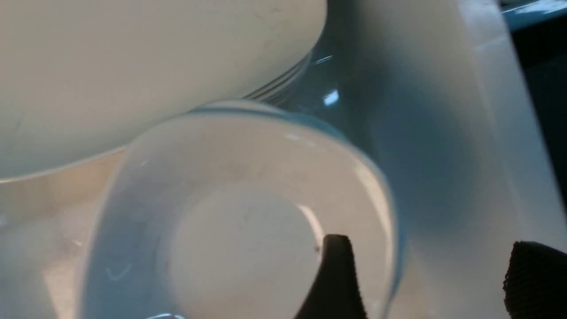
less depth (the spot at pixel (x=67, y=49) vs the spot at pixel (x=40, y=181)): the spot at pixel (x=67, y=49)
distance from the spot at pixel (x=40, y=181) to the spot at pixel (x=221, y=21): 19.4 cm
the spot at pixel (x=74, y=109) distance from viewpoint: 23.6 cm
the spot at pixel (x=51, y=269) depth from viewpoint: 30.9 cm
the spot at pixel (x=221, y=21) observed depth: 23.5 cm
